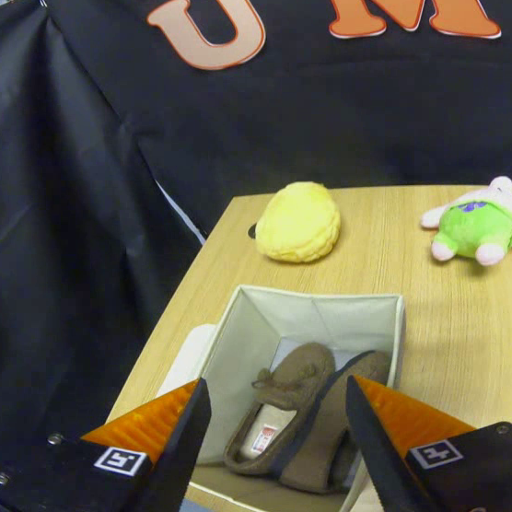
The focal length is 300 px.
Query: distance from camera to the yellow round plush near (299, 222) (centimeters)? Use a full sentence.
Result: In this image, the depth of the yellow round plush near (299, 222) is roughly 48.6 cm.
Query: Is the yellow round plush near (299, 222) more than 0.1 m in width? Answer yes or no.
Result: yes
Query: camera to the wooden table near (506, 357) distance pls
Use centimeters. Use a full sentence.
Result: In this image, the depth of the wooden table near (506, 357) is roughly 28.8 cm.
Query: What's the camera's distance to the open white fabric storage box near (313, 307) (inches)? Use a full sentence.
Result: From the lens, the open white fabric storage box near (313, 307) is about 12.3 in away.
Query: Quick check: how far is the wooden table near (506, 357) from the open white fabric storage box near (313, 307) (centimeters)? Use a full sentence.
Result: A straight line from the wooden table near (506, 357) to the open white fabric storage box near (313, 307) would be 27.9 cm long.
